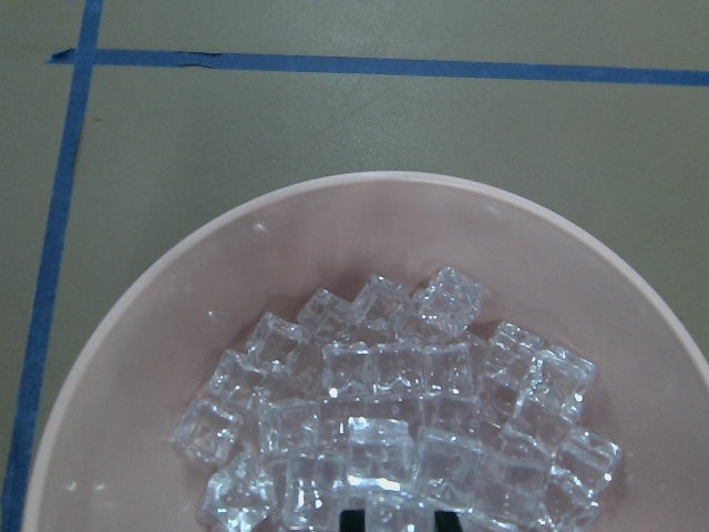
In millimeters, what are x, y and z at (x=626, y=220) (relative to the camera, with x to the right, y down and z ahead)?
(144, -24, 273)

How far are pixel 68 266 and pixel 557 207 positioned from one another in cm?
25.1

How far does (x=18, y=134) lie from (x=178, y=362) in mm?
170

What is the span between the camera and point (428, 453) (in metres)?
0.193

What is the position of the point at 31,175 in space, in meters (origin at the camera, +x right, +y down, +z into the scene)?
(-0.165, -0.045, 0.261)

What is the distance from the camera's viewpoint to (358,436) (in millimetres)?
195

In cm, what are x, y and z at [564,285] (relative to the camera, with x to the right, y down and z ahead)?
(7.3, 0.7, 17.9)

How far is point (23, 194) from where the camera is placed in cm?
25.8

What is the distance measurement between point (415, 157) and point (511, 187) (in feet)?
0.175

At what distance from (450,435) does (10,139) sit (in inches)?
10.27

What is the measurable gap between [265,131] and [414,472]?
0.602 feet

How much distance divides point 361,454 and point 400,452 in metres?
0.015

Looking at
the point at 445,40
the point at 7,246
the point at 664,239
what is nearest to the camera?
the point at 7,246

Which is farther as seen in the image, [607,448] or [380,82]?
[380,82]

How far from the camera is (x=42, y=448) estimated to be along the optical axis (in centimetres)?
13.9

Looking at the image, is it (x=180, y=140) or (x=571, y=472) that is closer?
(x=571, y=472)

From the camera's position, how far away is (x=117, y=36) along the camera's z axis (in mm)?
282

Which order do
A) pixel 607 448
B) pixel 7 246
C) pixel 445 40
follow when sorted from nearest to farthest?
1. pixel 607 448
2. pixel 7 246
3. pixel 445 40

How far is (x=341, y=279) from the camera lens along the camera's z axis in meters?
0.218

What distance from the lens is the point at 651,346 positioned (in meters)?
0.164

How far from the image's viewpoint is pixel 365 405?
20.3 cm

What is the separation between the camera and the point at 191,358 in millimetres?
195

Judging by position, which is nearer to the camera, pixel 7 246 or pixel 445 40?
pixel 7 246
